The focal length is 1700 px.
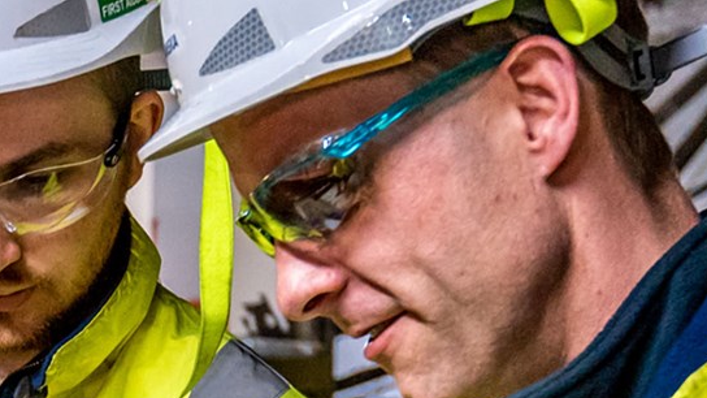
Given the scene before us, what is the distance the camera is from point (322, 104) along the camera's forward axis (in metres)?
1.25

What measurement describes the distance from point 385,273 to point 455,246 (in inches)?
2.3

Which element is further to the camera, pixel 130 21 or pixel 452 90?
pixel 130 21

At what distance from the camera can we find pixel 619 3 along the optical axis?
1250mm

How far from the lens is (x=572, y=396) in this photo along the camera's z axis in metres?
1.15

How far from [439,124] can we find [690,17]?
594 cm

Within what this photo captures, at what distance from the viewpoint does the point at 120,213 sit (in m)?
1.84

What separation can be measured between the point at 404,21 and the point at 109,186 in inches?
25.9

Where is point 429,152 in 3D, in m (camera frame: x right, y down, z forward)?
(0.05, -0.03, 1.19)

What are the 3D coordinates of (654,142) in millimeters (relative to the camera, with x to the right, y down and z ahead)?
(218, -41, 1252)

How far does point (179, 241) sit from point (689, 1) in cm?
235

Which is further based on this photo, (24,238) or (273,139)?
(24,238)

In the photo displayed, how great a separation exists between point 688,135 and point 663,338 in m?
5.78

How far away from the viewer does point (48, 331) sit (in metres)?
1.76

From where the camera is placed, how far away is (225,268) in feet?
5.49

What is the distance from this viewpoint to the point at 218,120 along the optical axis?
1292 millimetres

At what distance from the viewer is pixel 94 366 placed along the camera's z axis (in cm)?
173

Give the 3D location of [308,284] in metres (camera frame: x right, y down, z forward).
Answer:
(-0.03, 0.06, 1.25)

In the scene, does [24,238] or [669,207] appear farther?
[24,238]

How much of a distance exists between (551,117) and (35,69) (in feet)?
2.39

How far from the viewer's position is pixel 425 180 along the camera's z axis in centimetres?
119
